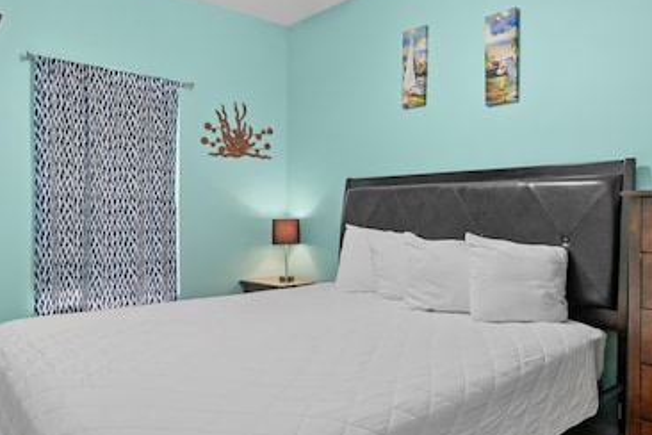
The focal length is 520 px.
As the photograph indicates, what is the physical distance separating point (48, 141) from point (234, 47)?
155 cm

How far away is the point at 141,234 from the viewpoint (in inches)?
153

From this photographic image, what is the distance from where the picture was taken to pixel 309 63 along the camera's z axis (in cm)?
439

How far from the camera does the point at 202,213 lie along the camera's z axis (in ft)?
13.7

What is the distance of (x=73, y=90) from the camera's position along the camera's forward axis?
3.60 metres

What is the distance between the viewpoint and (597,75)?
2447mm

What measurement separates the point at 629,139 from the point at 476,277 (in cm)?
101

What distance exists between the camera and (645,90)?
7.42 feet

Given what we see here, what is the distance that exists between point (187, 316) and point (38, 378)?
86 cm

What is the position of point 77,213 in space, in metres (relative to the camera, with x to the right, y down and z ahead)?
(-1.59, -0.03, 3.65)

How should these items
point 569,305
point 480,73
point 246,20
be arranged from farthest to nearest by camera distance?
point 246,20, point 480,73, point 569,305

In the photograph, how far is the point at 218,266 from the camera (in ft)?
14.0

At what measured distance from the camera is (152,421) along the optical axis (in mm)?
1339

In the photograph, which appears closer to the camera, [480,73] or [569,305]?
[569,305]

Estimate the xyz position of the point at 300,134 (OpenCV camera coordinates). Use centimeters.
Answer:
(-19, -71, 450)

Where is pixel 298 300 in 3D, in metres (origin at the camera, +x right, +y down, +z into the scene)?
(-0.14, 0.46, 2.96)

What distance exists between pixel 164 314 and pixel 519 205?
1868 mm

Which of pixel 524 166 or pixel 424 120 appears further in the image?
pixel 424 120

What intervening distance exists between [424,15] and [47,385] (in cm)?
289

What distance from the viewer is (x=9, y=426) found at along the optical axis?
1.68 m

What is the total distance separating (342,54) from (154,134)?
1.51 meters

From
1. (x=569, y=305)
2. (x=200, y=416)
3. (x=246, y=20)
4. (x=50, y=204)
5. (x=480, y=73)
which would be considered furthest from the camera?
(x=246, y=20)
